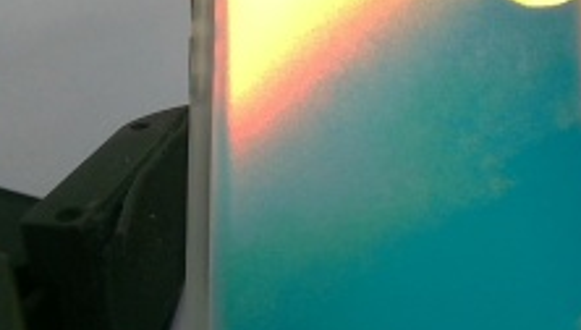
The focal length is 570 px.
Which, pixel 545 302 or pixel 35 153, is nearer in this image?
pixel 545 302

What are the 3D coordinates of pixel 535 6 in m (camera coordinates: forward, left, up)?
(0.078, -0.036, 0.023)

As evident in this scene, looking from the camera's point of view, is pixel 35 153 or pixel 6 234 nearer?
pixel 6 234

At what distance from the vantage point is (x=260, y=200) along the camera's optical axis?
8.1 cm

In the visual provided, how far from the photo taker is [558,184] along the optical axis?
0.077 meters

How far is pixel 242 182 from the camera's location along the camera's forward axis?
0.266ft

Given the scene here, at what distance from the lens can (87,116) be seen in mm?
191

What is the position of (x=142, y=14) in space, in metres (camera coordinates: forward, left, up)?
(0.215, 0.054, 0.056)

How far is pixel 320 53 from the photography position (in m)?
0.082

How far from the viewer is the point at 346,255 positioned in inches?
3.13

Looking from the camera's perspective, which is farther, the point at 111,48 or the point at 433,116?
the point at 111,48

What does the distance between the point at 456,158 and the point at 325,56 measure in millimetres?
24

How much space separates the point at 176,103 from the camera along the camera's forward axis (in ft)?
0.657

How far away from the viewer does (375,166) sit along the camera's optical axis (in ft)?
0.262

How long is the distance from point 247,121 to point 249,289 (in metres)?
0.023

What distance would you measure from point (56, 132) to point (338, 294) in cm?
13.6
